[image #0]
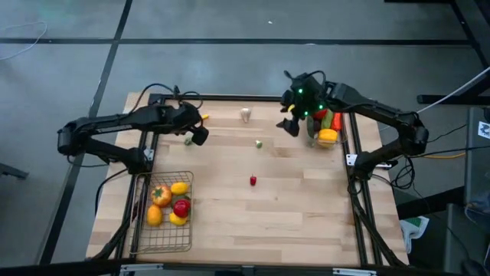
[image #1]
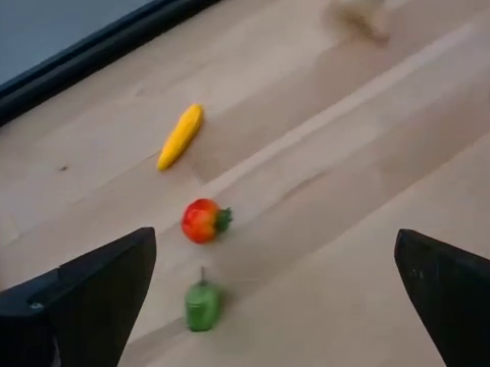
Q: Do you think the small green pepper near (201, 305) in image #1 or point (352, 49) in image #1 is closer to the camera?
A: The small green pepper near (201, 305) in image #1.
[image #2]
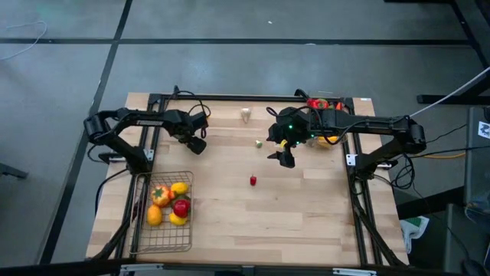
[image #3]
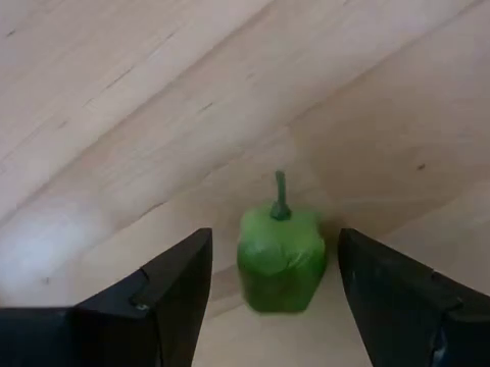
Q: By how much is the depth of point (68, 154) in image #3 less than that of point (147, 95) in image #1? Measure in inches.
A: 7.1 in.
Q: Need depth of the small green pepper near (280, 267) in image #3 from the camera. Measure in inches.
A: About 3.5 in.
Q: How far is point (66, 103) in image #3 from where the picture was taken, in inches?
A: About 4.5 in.
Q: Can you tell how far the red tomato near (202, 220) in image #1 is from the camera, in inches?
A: About 9.4 in.
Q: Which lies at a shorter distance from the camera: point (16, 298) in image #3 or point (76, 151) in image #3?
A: Point (76, 151) in image #3.
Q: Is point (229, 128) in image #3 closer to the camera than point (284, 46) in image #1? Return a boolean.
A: True
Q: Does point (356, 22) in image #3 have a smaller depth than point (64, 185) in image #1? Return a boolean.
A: True
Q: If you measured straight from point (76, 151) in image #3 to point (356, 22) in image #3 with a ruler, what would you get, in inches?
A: About 4.0 in.
